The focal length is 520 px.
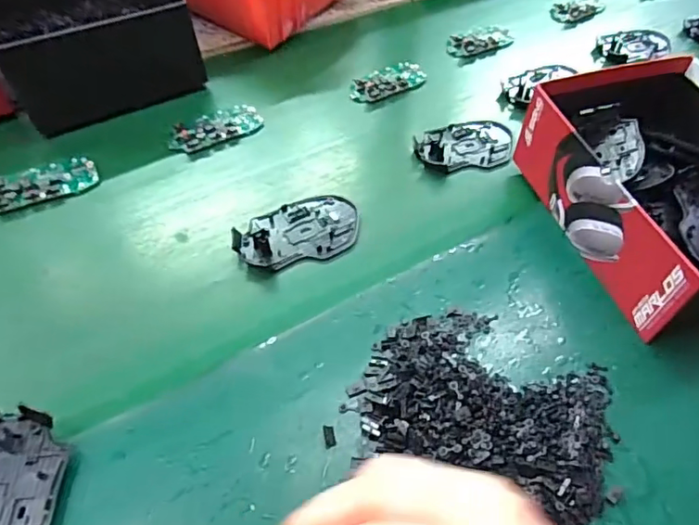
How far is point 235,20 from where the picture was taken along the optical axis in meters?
0.667

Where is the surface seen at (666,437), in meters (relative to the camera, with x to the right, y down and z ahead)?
(0.238, 0.131, 0.355)

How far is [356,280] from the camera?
452 millimetres

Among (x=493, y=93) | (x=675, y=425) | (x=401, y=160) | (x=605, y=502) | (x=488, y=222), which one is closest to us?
(x=605, y=502)

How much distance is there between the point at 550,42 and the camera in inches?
28.38

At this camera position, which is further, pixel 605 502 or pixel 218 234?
pixel 218 234

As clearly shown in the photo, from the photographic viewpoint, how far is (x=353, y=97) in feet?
2.051

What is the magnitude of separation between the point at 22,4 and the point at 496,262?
0.617 metres

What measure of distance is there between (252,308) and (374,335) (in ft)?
0.343

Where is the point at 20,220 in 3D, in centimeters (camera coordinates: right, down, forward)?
(-29.2, -3.5, 50.5)

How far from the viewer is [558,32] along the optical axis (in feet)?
2.419

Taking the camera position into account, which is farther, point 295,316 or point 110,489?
point 295,316

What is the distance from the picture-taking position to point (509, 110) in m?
0.624

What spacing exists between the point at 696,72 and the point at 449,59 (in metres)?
0.301

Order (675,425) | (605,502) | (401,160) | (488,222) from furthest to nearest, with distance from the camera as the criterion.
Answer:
1. (401,160)
2. (488,222)
3. (675,425)
4. (605,502)

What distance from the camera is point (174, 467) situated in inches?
13.88

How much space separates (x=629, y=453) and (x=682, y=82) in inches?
15.58

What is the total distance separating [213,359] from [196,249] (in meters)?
0.122

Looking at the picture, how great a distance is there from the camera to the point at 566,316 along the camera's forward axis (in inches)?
16.67

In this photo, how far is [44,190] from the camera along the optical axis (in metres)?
0.521

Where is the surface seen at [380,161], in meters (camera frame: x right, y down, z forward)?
(0.034, -0.104, 0.550)

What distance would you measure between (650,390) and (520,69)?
0.472 m

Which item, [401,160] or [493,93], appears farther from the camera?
[493,93]
